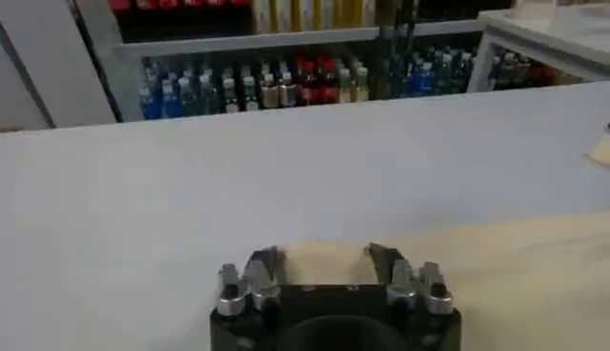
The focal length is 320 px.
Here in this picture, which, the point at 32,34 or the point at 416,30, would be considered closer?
the point at 416,30

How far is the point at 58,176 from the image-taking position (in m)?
0.32

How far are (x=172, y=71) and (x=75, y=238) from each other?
1142 millimetres

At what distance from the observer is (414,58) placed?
4.281 feet

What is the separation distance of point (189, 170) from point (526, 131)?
395 millimetres

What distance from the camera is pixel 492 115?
1.351 feet

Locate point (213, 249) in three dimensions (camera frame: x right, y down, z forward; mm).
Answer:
(-72, 54, 242)

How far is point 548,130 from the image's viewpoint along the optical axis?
37.9cm

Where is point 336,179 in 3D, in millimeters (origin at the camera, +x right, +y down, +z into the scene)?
(30, 0, 308)

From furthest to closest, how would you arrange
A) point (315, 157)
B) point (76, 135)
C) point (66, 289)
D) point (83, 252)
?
point (76, 135)
point (315, 157)
point (83, 252)
point (66, 289)

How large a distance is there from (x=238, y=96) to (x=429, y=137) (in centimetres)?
97.0

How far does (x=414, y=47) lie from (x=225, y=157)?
1.28 m

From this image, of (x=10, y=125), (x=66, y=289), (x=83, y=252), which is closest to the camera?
(x=66, y=289)

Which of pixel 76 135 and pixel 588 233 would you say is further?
pixel 76 135

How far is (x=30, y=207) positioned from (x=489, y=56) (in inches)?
47.83

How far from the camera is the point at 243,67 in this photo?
1249 millimetres

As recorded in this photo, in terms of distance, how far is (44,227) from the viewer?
0.868 ft

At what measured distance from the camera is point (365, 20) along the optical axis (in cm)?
110.3

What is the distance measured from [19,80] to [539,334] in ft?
7.06

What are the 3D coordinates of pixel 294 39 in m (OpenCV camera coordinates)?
(-0.038, -0.476, 1.067)

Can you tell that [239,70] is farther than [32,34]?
No

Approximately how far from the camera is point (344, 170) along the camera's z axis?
322 mm

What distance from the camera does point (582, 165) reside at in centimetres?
32.0
